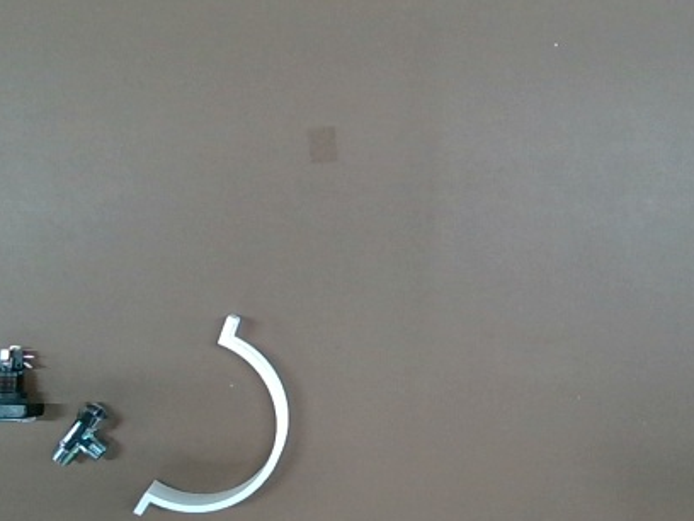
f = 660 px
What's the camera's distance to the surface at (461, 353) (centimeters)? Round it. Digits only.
58
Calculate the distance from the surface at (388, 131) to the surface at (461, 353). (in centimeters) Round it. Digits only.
20
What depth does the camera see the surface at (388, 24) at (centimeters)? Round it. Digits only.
58
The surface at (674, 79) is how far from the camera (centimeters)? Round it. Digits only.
57
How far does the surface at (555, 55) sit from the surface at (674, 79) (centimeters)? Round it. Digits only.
10
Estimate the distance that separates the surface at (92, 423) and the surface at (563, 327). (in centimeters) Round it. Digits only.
42
